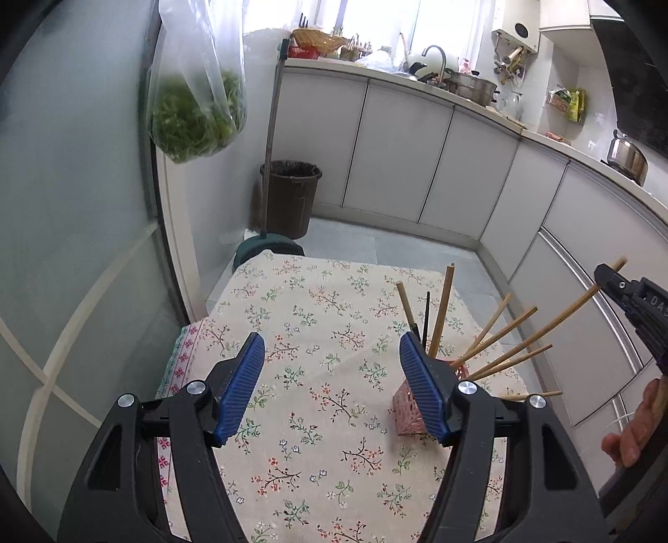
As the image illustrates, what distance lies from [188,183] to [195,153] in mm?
414

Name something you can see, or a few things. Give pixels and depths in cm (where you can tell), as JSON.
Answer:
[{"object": "broom", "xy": [267, 154], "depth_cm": 71.1}, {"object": "long chopstick", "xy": [555, 322]}, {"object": "floral tablecloth", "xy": [317, 334], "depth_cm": 42.3}, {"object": "brown bin", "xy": [291, 196], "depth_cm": 96.7}, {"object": "pink lattice holder", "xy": [407, 407], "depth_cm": 29.5}]

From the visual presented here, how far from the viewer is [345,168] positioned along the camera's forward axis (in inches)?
44.76

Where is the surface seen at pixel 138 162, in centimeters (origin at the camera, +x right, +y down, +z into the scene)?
(-24.1, -13.7, 22.6)

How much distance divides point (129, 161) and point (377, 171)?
1.08 m

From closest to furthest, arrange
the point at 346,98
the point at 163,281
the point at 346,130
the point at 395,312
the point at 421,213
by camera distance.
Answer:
the point at 163,281 < the point at 395,312 < the point at 346,98 < the point at 346,130 < the point at 421,213

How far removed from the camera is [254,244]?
35.05 inches

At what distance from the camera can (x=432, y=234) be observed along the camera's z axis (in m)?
1.33

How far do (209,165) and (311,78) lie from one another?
2.143 ft

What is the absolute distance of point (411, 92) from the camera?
882 millimetres

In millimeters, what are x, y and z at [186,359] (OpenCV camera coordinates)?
(-229, 134, 336)

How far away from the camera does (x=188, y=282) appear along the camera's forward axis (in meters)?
0.41

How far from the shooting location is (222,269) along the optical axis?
2.843 ft

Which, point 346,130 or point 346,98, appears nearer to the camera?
point 346,98

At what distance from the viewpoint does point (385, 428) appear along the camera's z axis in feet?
1.02

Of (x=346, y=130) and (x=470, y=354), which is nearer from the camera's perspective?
(x=470, y=354)

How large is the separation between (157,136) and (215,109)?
62mm

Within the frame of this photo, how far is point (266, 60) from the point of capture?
71.1cm
